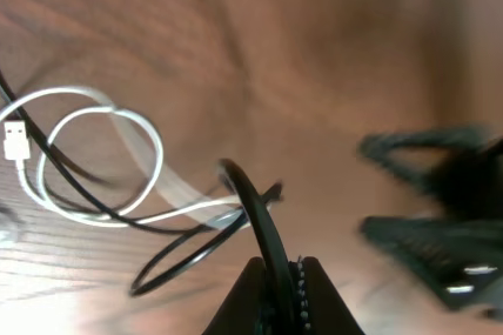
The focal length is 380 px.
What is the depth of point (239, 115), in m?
0.352
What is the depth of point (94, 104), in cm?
28.2
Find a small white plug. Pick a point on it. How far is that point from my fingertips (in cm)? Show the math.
Where the fingertips would meet: pixel (280, 279), depth ≈ 9.5 cm
Small white plug: pixel (15, 135), depth ≈ 25.8 cm
Ahead = object depth - fingertip depth = 25.8 - 9.5 = 16.3 cm
Right of the fingertips ≈ -18.2 cm
Down from the fingertips ≈ -3.9 cm
Straight-line distance = √(ahead² + right² + down²) = √(16.3² + (-18.2)² + (-3.9)²) = 24.7 cm
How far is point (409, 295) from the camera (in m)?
0.590
